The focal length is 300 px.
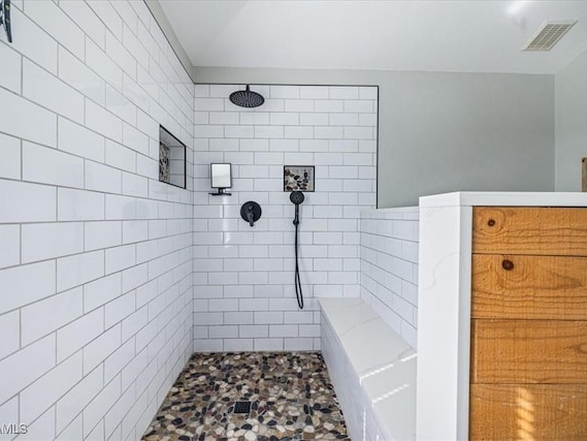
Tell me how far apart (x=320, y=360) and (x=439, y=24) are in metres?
2.35

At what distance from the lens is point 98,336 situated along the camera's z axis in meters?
1.06

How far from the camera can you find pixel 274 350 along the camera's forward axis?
2339mm

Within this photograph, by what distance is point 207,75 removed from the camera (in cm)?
230

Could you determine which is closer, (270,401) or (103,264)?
(103,264)

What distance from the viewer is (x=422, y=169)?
241 centimetres

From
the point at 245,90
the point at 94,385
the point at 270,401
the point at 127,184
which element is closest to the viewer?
the point at 94,385

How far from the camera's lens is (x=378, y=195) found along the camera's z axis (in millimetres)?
2384

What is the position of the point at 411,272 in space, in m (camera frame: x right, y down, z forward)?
(0.57, 0.25, 1.46)

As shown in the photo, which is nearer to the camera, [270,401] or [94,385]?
[94,385]

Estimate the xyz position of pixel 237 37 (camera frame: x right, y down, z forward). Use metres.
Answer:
(-0.37, -1.20, 1.95)

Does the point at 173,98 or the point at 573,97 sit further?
the point at 573,97

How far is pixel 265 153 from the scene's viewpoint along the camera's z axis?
233cm

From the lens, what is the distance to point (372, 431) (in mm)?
1144

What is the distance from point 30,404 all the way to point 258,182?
70.6 inches

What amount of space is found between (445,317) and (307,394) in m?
1.39

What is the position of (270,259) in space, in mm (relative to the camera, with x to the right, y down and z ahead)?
(-181, 308, 2350)

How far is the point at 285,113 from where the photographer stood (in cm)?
233

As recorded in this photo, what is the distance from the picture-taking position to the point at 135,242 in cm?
134

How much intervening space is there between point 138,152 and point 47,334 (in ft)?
2.76

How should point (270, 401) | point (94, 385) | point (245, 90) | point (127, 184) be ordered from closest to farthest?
point (94, 385)
point (127, 184)
point (270, 401)
point (245, 90)

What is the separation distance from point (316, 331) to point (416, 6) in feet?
7.29

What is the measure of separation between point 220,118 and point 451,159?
6.10ft
